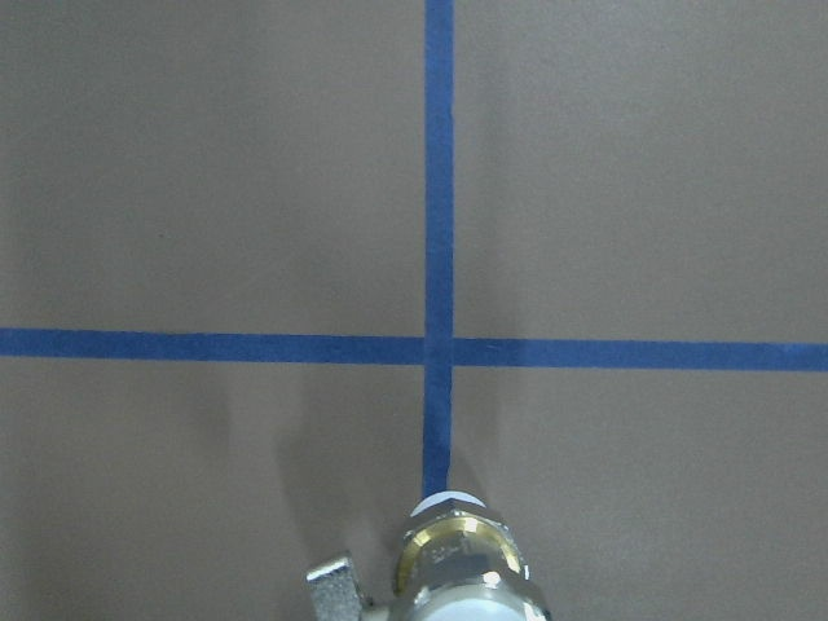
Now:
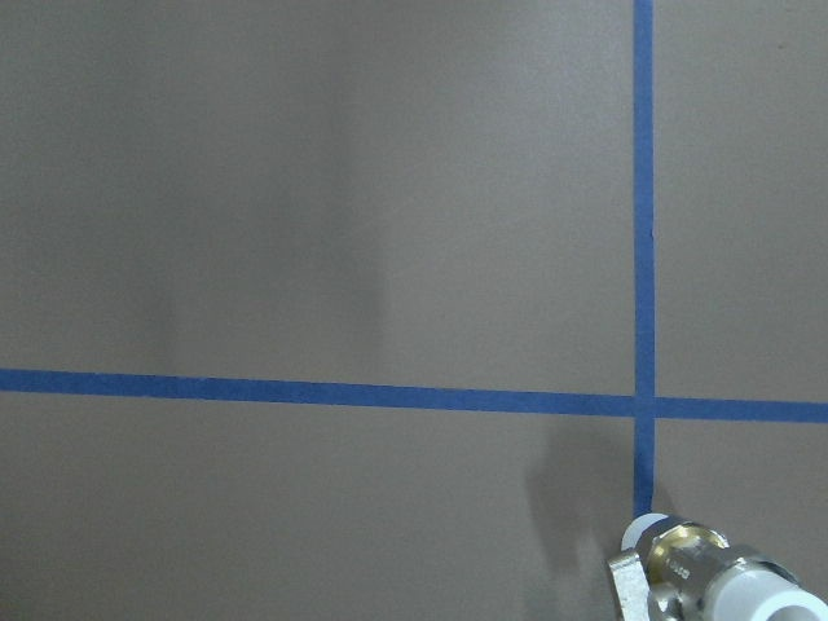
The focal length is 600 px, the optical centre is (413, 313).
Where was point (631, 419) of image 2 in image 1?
[422, 368]
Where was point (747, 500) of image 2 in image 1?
[581, 472]
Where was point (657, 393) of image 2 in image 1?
[454, 334]
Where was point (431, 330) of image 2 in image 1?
[145, 258]
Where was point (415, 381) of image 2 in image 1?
[127, 325]
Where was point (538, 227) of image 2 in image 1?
[286, 111]
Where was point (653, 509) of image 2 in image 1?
[450, 485]
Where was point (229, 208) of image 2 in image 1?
out of view
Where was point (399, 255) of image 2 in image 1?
[97, 159]
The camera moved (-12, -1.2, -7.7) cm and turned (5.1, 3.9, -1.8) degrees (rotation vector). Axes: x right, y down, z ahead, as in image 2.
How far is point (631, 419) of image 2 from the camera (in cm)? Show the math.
Match in image 1: (422, 368)
Lens distortion: small
Corrected for the turn = (422, 368) rotated by (-5.1, -3.9, 1.8) degrees = (378, 422)
Parallax in x = 378 - 631 = -253 px
Pixels from centre = 378 - 413 = -35 px
Depth = (focal length * move right - pixels from centre * move ahead) / parallax = (600 * (-12) - (-35) * (-7.7)) / (-253) = (-7200 - 269.5) / (-253) = -7469.5 / (-253) = 29.5 cm
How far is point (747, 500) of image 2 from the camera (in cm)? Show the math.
Match in image 1: (581, 472)
Lens distortion: small
Corrected for the turn = (581, 472) rotated by (-5.1, -3.9, 1.8) degrees = (536, 532)
Parallax in x = 536 - 747 = -211 px
Pixels from centre = 536 - 413 = 123 px
Depth = (focal length * move right - pixels from centre * move ahead) / parallax = (600 * (-12) - 123 * (-7.7)) / (-211) = (-7200 - (-947.1)) / (-211) = -6252.9 / (-211) = 29.6 cm
